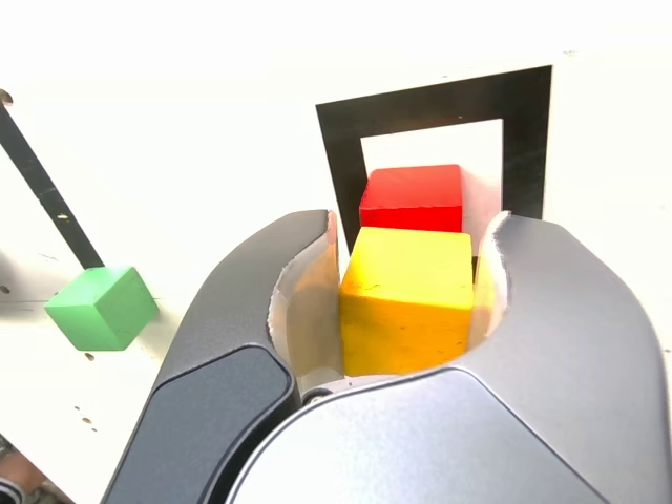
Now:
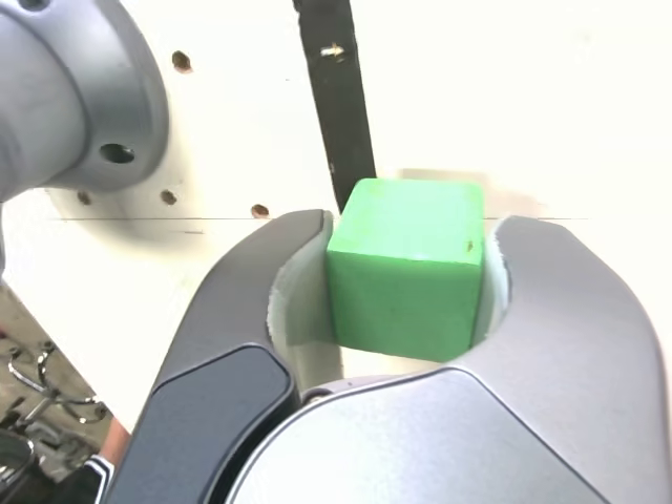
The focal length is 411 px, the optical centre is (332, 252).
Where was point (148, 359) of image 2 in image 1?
[27, 398]
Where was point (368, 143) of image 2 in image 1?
[99, 260]
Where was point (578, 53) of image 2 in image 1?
[171, 221]
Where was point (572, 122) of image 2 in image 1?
[186, 251]
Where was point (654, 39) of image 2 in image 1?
[197, 217]
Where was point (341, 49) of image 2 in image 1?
[67, 216]
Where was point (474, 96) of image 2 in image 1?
[137, 238]
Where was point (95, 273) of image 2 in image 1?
out of view
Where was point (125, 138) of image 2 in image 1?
out of view
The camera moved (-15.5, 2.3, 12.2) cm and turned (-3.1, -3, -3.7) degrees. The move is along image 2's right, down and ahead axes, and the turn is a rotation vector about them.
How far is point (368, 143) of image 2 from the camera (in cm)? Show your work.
Same point in image 1: (99, 260)
Lens distortion: small
With the camera's turn undone = (99, 260) rotated by (3.1, 3, 3.7) degrees = (127, 224)
Disparity in x = 127 − 368 = -241 px
Pixels from centre = 127 − 332 = -205 px
Depth = (focal length × move right − pixels from centre × move ahead) / disparity = (411 × (-15.5) − (-205) × 12.2) / (-241) = (-6370.5 − (-2501)) / (-241) = -3869.5 / (-241) = 16.1 cm
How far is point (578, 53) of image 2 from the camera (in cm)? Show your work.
Same point in image 1: (171, 221)
Lens distortion: small
With the camera's turn undone = (171, 221) rotated by (3.1, 3, 3.7) degrees = (197, 190)
Disparity in x = 197 − 578 = -381 px
Pixels from centre = 197 − 332 = -135 px
Depth = (focal length × move right − pixels from centre × move ahead) / disparity = (411 × (-15.5) − (-135) × 12.2) / (-381) = (-6370.5 − (-1647)) / (-381) = -4723.5 / (-381) = 12.4 cm
